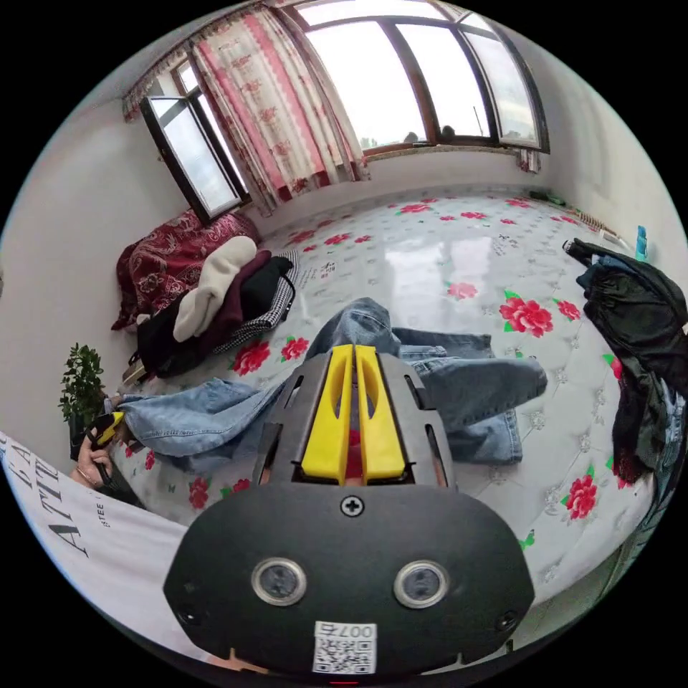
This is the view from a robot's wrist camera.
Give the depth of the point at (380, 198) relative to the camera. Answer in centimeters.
111.0
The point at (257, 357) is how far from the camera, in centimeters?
50.2
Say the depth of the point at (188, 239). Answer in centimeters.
90.1
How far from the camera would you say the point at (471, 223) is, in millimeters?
649
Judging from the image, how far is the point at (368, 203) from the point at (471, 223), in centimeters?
76.0
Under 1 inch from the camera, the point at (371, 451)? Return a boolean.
false
